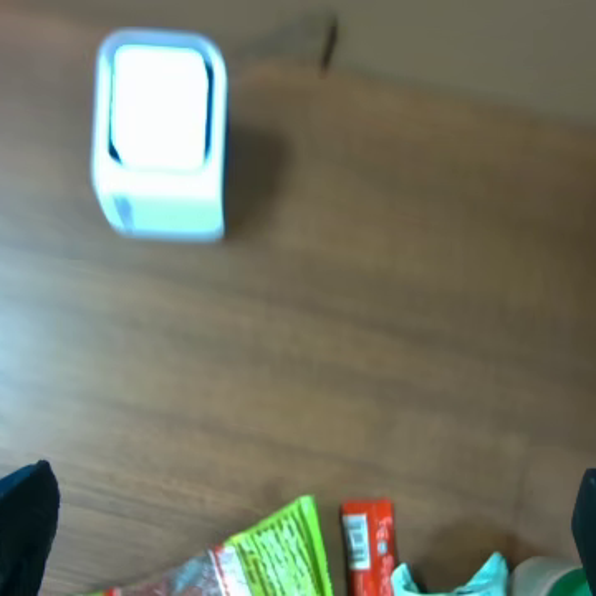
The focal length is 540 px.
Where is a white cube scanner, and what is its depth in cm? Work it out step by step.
Pixel: (161, 67)
Edges: (93, 132), (223, 137)
Size in pixels = sqrt((223 - 93)^2 + (137 - 132)^2) = 130 px
Actual size ≈ 9.0 cm
Depth = focal length * actual size / size in pixels = 540 * 9.0 / 130 = 37.4 cm
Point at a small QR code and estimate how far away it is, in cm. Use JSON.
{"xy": [356, 523], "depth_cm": 36.0}
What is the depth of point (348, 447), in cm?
38.0
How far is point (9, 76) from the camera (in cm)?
46.1
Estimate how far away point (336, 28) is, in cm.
45.2
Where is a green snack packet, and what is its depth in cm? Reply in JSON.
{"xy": [267, 563], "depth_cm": 32.6}
